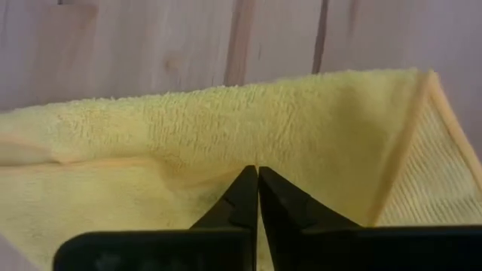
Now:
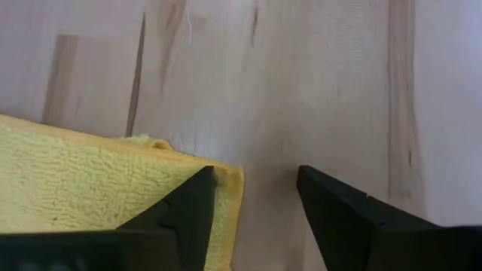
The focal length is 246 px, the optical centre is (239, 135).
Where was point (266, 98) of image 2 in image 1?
[462, 49]
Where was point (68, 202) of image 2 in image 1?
[266, 142]
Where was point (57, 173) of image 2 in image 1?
[257, 118]
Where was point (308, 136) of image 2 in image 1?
out of view
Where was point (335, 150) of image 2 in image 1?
out of view
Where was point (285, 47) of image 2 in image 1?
out of view
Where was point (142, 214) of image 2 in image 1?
on the gripper
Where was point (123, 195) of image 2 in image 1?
[317, 138]
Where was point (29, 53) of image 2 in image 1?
[223, 17]
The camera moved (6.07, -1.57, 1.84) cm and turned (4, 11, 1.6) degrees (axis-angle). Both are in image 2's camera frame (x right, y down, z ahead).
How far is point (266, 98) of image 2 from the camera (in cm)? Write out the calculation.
In image 1: (462, 49)
Lens distortion: small
With the camera's turn undone = (462, 49) rotated by (-4, -11, -1.6) degrees = (383, 73)
Parallax in x = 383 − 266 = 117 px
Pixels from centre = 383 − 239 = 144 px
Depth = (focal length × move right − pixels from centre × move ahead) ÷ parallax = (246 × 6.07 − 144 × 1.84) ÷ 117 = (1493.22 − 264.96) ÷ 117 = 1228.26 ÷ 117 = 10.5 cm
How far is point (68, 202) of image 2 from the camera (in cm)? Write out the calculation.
In image 1: (266, 142)
Lens distortion: small
With the camera's turn undone = (266, 142) rotated by (-4, -11, -1.6) degrees = (219, 159)
Parallax in x = 219 − 68 = 151 px
Pixels from centre = 219 − 239 = -20 px
Depth = (focal length × move right − pixels from centre × move ahead) ÷ parallax = (246 × 6.07 − (-20) × 1.84) ÷ 151 = (1493.22 − (-36.8)) ÷ 151 = 1530.02 ÷ 151 = 10.1 cm
